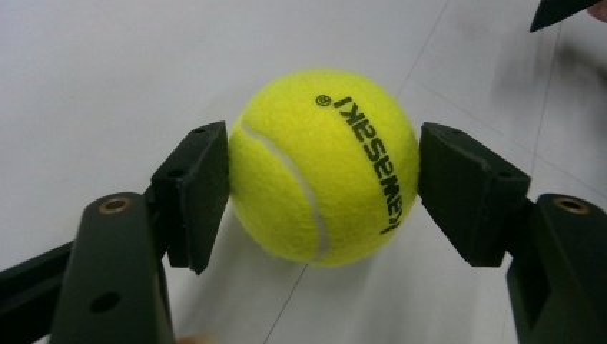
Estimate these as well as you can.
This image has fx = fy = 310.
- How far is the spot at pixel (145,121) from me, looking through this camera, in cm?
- approximately 14.2 centimeters
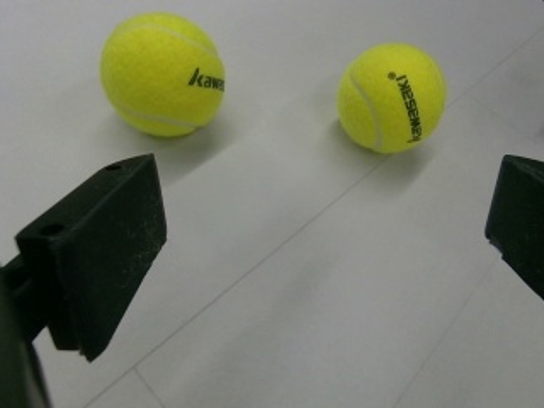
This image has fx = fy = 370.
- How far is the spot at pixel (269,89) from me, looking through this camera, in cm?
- approximately 26.7 centimeters
